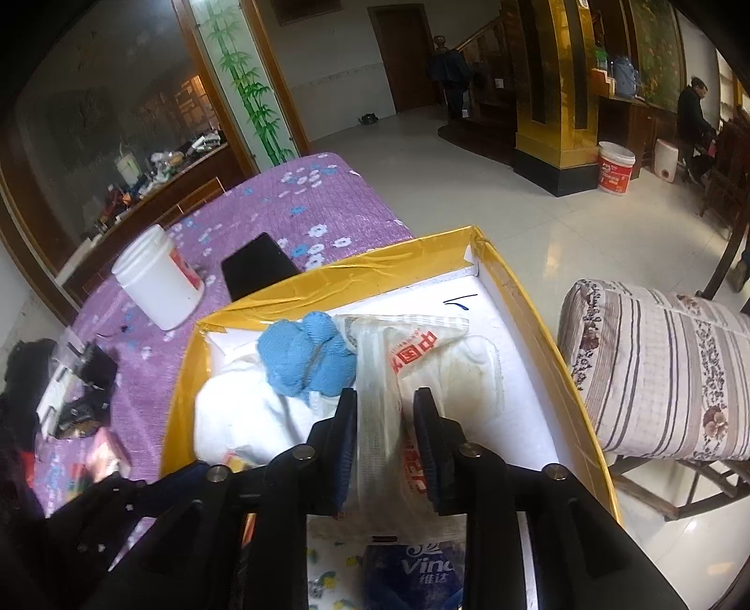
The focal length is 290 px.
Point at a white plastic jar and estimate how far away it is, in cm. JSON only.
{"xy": [160, 282], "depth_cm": 24.8}
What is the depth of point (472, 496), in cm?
6.1
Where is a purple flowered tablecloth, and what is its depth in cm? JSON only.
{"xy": [300, 207], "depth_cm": 37.6}
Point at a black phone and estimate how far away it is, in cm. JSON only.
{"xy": [258, 270], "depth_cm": 29.6}
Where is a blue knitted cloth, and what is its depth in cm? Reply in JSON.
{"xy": [305, 359], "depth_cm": 15.2}
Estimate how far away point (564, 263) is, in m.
1.182
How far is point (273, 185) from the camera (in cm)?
50.0
